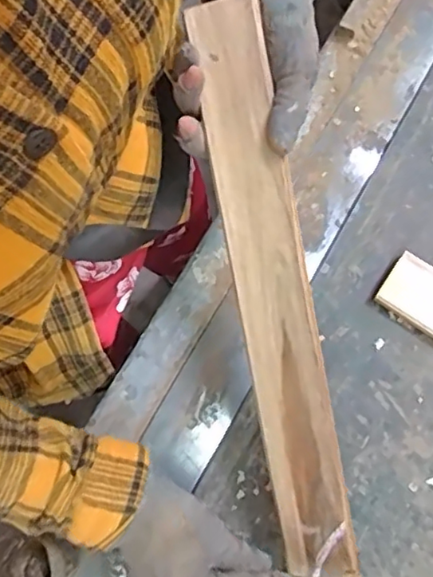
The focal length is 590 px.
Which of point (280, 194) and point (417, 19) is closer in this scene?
point (280, 194)

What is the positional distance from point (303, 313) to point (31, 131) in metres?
0.254

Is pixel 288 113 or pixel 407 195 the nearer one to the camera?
pixel 288 113

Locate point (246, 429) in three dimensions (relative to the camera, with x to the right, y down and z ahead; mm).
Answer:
(24, 115, 497)

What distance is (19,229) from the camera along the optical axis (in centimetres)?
20.1

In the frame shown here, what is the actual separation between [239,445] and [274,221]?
20.5cm

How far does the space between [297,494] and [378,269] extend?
204 millimetres

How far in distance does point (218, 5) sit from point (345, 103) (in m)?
0.231

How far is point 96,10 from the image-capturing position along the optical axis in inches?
7.15

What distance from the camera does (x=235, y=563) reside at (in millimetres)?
402

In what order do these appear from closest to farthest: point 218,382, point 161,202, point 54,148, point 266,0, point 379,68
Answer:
point 54,148, point 266,0, point 161,202, point 218,382, point 379,68

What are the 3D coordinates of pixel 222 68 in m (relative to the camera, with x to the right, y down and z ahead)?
(0.004, -0.143, 0.371)

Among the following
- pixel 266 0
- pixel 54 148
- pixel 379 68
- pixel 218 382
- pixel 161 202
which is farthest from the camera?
pixel 379 68

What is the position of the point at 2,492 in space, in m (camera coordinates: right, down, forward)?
(-0.129, 0.122, 0.365)

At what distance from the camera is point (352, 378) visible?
0.507 meters

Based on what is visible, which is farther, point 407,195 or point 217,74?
point 407,195

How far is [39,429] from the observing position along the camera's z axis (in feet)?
1.289

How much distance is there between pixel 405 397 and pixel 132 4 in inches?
15.95

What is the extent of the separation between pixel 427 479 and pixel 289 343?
186mm

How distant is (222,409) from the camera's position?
1.641 feet

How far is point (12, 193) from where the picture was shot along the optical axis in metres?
0.190

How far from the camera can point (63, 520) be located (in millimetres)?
378

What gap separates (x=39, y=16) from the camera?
0.166 metres
